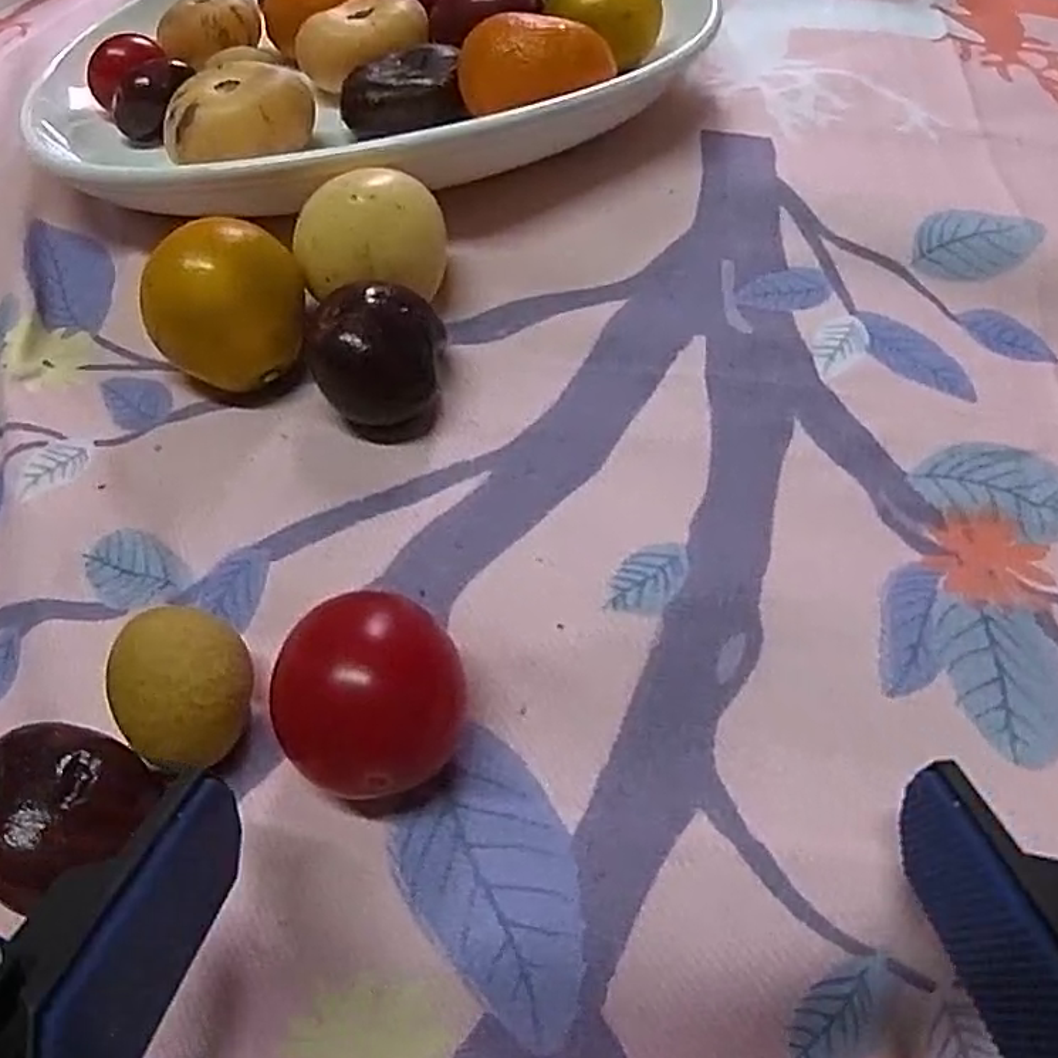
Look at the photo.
**For which would a laser rangefinder at the camera measure a longer light flight time: the small yellow fruit at x=178, y=673 or the orange at x=517, y=58?**
the orange

**If you kept only the pixel columns with index above width / 2, would the part of the cloth at x=943, y=385 still be visible?**
yes

**Suppose the lens faces north horizontally: is the small yellow fruit at x=178, y=673 more to the west or east of the image centre?**
west

**Which should a helper touch first if told to work through the objects from right to left in this photo, the small yellow fruit at x=178, y=673 or the pale fruit at x=375, y=225?**
the pale fruit

**If the frame stays fixed, which way must the picture move to put the red fruit at x=368, y=686 in the centre, left or right?**
right

**If the orange at x=517, y=58 were put where the small yellow fruit at x=178, y=673 is and the small yellow fruit at x=178, y=673 where the orange at x=517, y=58 is, would the small yellow fruit at x=178, y=673 be moving toward the camera?**
no

